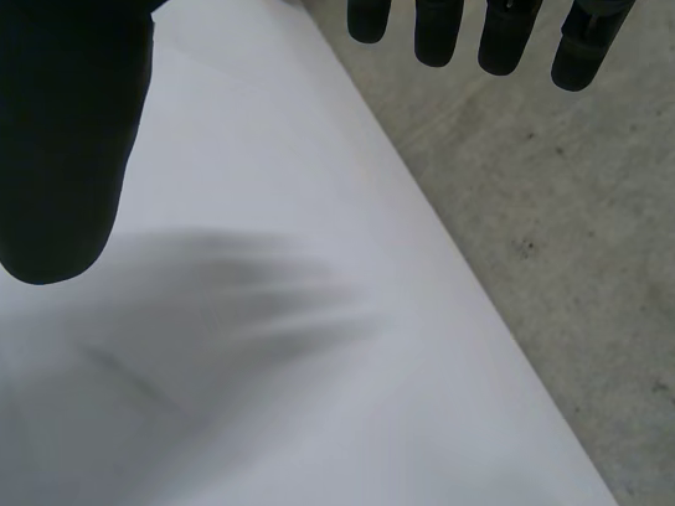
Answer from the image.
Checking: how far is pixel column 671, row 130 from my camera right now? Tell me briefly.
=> Pixel column 671, row 130 sits about 51.0 centimetres away.
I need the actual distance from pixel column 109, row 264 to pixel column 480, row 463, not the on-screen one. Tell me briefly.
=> About 27.7 centimetres.
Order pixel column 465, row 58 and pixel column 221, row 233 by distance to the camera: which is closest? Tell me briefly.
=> The closer one is pixel column 221, row 233.
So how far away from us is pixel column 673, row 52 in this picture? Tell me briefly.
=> Looks like 50.9 centimetres.
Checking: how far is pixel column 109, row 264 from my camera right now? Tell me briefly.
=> 19.9 centimetres or so.
